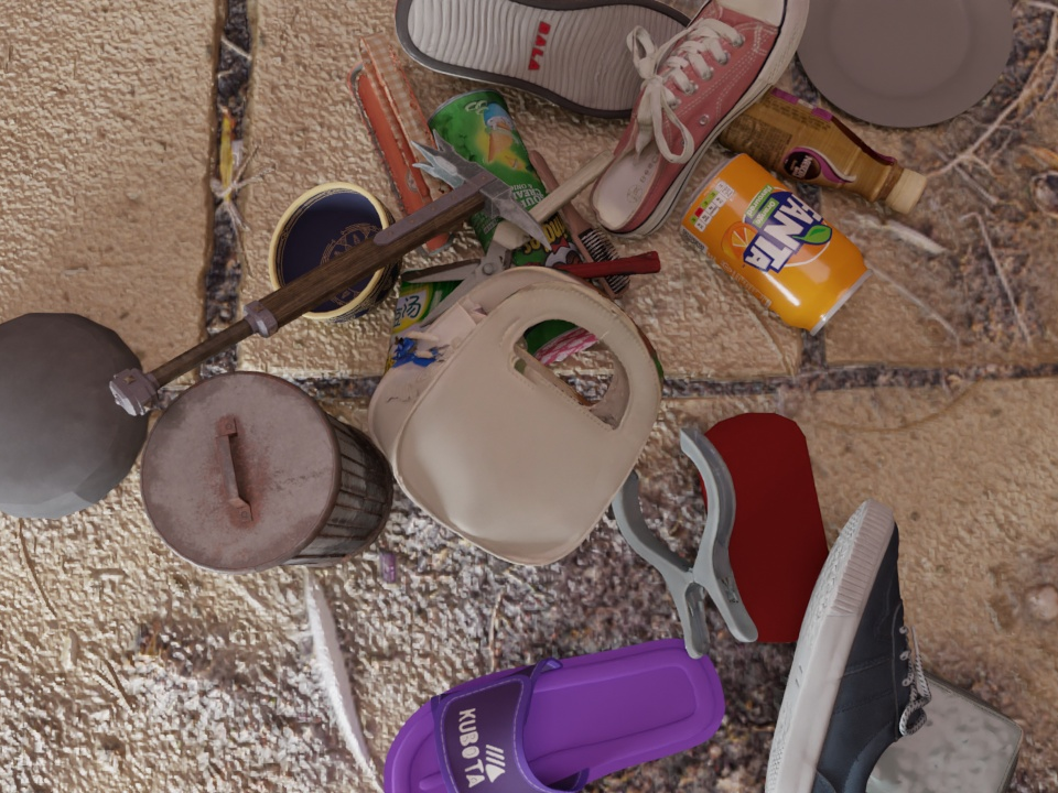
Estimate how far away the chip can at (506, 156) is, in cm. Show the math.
Edges: (440, 105), (574, 355)
Actual size across the line of sight ≈ 23.0 cm
Apparent size = √((574 - 440)² + (355 - 105)²) = 284 px
Focal length ≈ 1010 px
Depth = focal length · actual size / apparent size = 1010 · 23.0 / 284 = 81.8 cm
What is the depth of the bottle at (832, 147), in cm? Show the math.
Edges: (742, 112), (918, 199)
Actual size across the line of sight ≈ 15.8 cm
Apparent size = √((918 - 742)² + (199 - 112)²) = 196 px
Depth = focal length · actual size / apparent size = 1010 · 15.8 / 196 = 81.4 cm
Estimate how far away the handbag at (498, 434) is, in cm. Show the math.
Edges: (591, 286), (441, 524)
Actual size across the line of sight ≈ 20.7 cm
Apparent size = √((591 - 441)² + (524 - 286)²) = 281 px
Depth = focal length · actual size / apparent size = 1010 · 20.7 / 281 = 74.4 cm
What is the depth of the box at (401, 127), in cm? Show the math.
Edges: (360, 37), (430, 200)
Actual size across the line of sight ≈ 14.7 cm
Apparent size = √((430 - 360)² + (200 - 37)²) = 177 px
Depth = focal length · actual size / apparent size = 1010 · 14.7 / 177 = 83.9 cm
